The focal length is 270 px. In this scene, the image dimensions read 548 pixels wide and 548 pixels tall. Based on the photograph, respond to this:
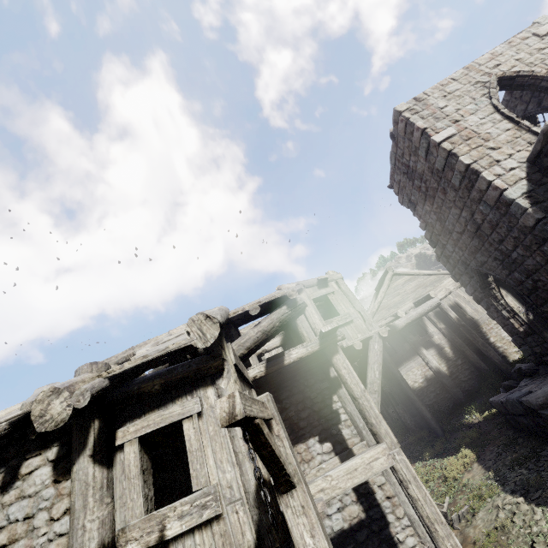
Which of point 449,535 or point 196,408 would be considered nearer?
point 196,408

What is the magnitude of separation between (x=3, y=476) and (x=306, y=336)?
7.61 metres

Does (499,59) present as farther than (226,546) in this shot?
Yes

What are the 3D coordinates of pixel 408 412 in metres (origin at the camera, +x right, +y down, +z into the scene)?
(7.37, 7.61, 15.08)

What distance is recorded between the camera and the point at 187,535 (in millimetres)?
3584

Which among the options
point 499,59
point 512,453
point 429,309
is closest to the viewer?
point 512,453

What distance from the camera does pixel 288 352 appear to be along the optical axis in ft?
23.5

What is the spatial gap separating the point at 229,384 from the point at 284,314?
11.0ft

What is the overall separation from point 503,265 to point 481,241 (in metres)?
1.03

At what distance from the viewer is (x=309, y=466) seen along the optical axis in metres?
7.68

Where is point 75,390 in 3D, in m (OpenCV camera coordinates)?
(-2.86, 1.68, 3.96)

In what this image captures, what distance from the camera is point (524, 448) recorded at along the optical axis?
8234 millimetres

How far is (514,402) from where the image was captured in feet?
28.0

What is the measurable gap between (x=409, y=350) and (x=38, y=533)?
57.2ft

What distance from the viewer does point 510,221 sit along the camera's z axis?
26.3 feet

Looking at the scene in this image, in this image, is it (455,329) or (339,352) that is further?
(455,329)

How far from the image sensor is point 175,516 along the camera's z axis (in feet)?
11.9

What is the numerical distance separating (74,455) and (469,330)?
17.1 m

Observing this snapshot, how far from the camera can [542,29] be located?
9.47 m

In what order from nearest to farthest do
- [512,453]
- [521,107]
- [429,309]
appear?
[512,453]
[521,107]
[429,309]

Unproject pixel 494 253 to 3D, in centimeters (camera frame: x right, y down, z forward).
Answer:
(754, -72, 938)

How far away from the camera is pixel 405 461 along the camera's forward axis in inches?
226

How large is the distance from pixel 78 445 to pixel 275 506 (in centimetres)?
298
